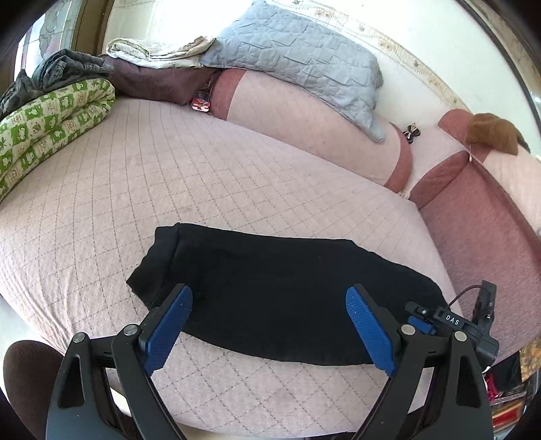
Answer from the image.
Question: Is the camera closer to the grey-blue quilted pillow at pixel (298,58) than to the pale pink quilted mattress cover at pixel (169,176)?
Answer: Nope

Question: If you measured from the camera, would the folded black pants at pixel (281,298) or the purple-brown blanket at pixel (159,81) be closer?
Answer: folded black pants

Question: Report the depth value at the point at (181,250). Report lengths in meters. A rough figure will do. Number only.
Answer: 0.22

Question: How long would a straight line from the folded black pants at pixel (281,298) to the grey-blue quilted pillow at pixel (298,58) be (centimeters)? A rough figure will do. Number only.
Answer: 67

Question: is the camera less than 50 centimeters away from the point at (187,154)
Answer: Yep

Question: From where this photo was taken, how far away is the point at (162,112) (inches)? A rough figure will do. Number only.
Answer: 20

